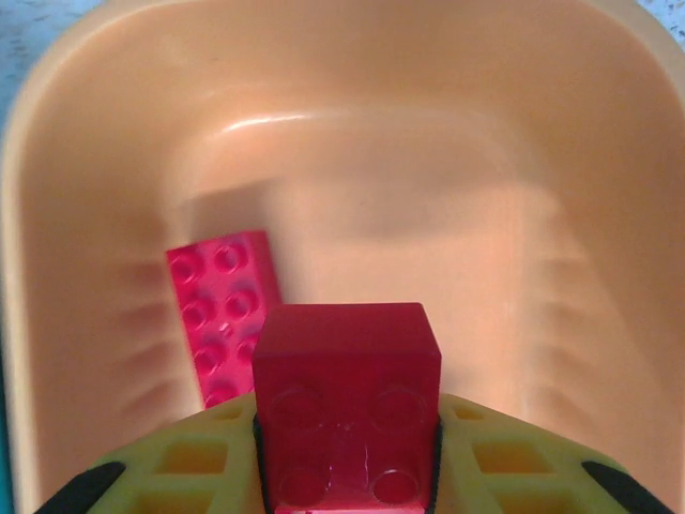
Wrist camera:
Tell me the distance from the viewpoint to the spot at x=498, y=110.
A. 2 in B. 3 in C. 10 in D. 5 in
D
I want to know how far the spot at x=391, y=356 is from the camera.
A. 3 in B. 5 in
A
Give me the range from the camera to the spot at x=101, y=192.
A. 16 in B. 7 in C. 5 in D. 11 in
C
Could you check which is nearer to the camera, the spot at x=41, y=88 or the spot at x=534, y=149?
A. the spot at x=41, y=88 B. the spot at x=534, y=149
A
